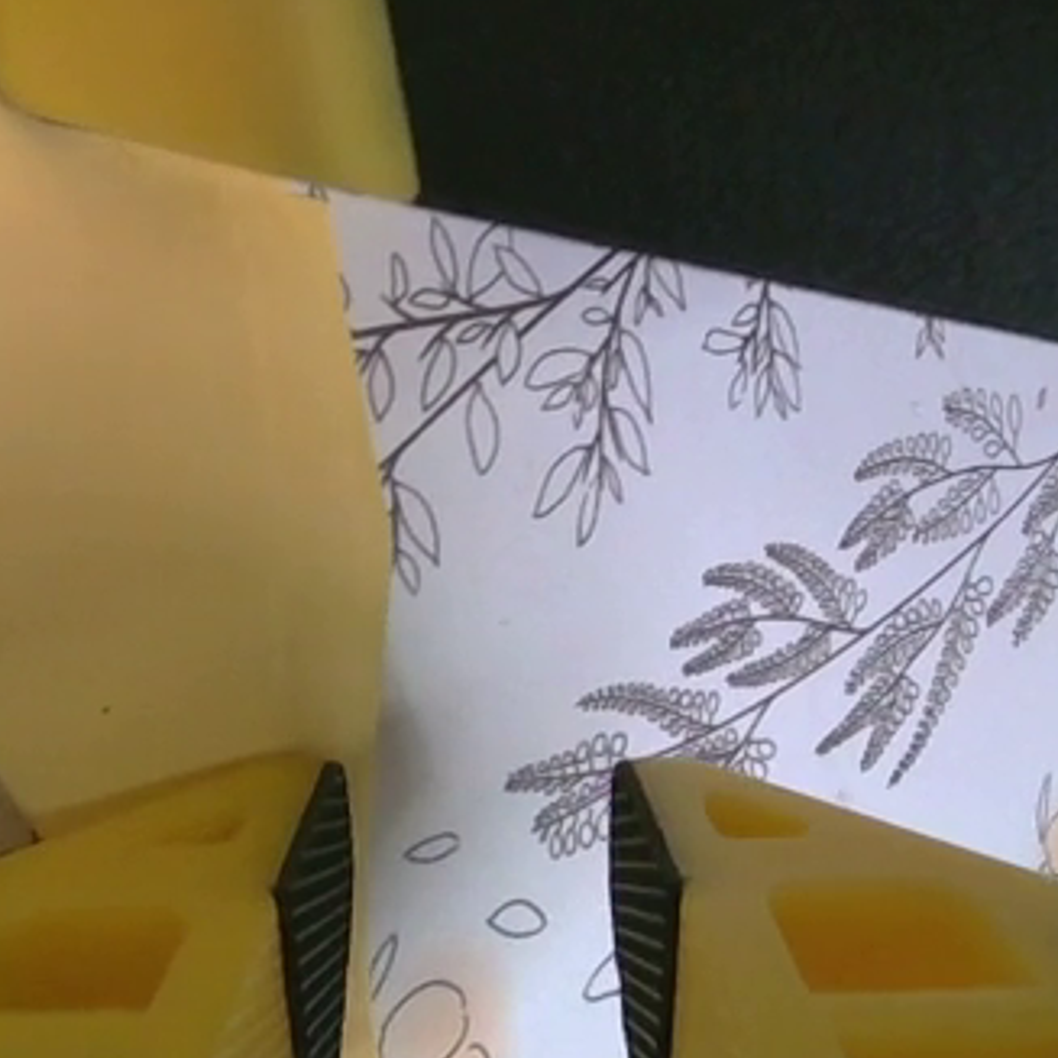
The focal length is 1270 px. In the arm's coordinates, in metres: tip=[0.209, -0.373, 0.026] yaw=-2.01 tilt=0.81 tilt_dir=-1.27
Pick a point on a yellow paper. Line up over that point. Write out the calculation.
Yellow paper: pixel (46, 357)
Where the gripper would land: (399, 781)
Error right in the picture ≈ -0.030 m
Error up in the picture ≈ 0.033 m
Picture right, in the arm's axes = (cos(yaw), sin(yaw)) = (cos(-2.01), sin(-2.01)) = (-0.425, -0.905)
Picture up, in the arm's axes = (-sin(yaw), cos(yaw)) = (0.905, -0.425)
Move = error right * picture right + error up * picture up = -0.030 * (-0.425, -0.905) + 0.033 * (0.905, -0.425) = (0.043, 0.013) m
New position = tip + move = (0.209, -0.373) + (0.043, 0.013) = (0.252, -0.360) m
Distance to move = sqrt(0.043^2 + 0.013^2) = 0.045 m
Lined up before the move (within 0.02 m)? 0.045 >= 0.02, so no
